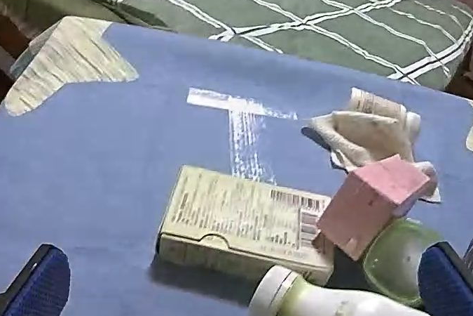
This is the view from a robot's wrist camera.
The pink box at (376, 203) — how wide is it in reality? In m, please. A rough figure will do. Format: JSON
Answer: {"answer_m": 0.04}
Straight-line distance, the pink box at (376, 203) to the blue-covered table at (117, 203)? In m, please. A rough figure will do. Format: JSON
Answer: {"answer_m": 0.19}
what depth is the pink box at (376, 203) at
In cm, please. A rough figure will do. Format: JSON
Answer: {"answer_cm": 27}
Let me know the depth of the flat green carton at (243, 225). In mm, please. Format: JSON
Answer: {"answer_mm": 290}
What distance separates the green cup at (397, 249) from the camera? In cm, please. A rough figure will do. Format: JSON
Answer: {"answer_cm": 25}
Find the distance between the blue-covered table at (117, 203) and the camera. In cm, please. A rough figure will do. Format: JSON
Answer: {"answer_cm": 32}
